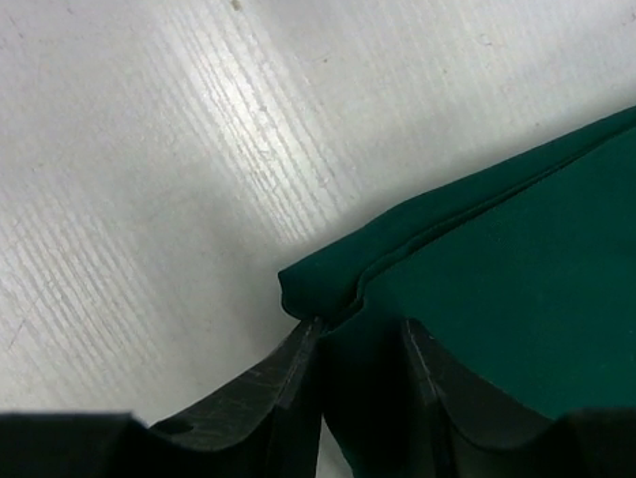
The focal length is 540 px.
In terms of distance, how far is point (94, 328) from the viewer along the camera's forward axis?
0.166 m

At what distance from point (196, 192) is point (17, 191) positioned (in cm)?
4.9

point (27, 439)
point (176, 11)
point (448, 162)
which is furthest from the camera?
point (448, 162)

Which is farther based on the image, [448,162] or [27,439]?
[448,162]

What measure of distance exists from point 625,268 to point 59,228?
0.601 ft

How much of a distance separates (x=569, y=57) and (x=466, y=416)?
0.162m

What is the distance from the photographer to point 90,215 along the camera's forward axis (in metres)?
0.163

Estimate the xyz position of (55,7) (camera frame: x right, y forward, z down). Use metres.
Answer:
(-0.073, 0.156, -0.065)

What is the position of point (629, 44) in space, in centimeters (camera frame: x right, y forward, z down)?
(11.7, 19.3, -7.4)

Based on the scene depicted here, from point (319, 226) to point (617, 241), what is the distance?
103 millimetres

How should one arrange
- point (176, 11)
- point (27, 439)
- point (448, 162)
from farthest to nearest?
1. point (448, 162)
2. point (176, 11)
3. point (27, 439)

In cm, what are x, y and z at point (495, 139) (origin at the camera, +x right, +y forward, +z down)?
(6.3, 18.6, -3.5)

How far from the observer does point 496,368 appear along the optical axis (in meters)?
0.168

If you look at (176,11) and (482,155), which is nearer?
(176,11)

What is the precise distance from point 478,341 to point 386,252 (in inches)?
1.63

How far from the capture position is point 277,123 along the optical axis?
171mm

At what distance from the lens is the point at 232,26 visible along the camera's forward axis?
166 mm

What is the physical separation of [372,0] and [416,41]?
19 mm

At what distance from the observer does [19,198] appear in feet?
0.522

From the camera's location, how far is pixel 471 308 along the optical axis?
0.167 meters

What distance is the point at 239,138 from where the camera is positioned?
16.9 cm

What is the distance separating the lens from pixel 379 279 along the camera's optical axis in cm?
15.9
